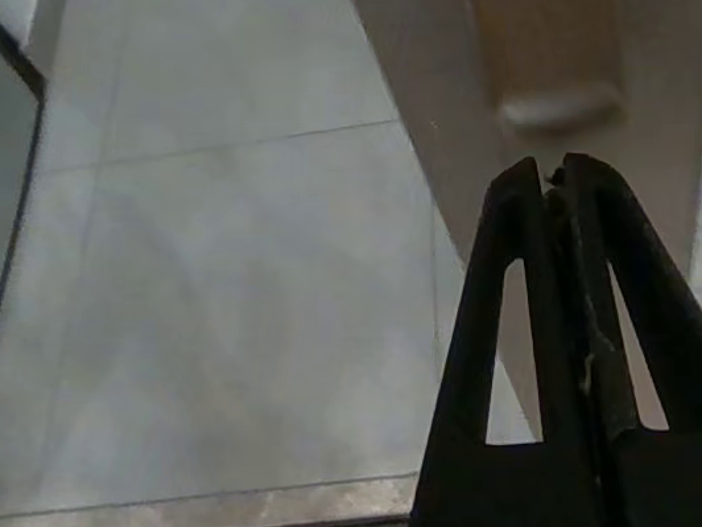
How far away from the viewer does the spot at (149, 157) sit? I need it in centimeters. 160.1 cm.
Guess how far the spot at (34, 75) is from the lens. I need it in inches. 67.2 in.
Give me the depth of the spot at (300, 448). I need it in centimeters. 129.8 cm.
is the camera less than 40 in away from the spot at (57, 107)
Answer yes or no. No.
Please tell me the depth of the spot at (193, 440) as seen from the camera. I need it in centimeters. 135.9 cm.
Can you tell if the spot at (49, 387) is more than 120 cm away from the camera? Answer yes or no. Yes.
